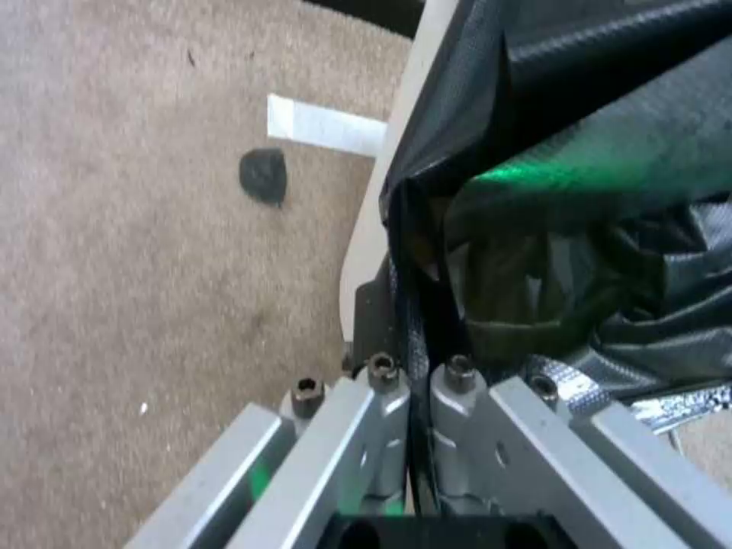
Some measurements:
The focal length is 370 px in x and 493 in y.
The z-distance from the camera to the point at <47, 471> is 24.5 centimeters.
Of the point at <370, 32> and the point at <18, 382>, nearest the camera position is the point at <18, 382>.
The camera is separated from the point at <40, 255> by 28.7 centimeters.
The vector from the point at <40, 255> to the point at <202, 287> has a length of 12.0 centimeters.
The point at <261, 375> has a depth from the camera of 31.8 centimeters.
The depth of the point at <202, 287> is 32.4 centimeters.
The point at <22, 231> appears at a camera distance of 28.9 centimeters.
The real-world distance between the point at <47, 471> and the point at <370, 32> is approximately 51.4 centimeters.
